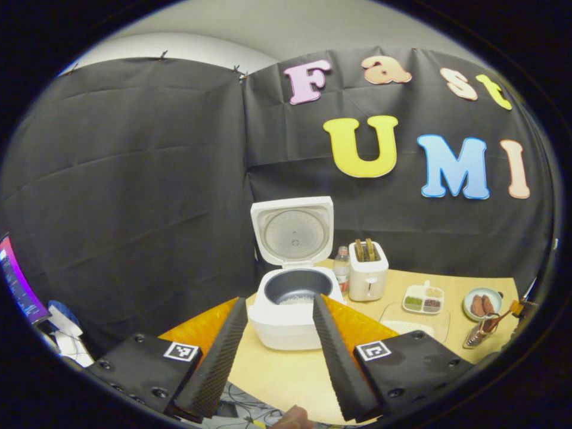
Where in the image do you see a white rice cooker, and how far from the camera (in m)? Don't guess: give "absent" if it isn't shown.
(287, 313), 0.403 m
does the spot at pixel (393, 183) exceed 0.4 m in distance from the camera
Yes
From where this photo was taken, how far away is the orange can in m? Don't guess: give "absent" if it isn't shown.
absent
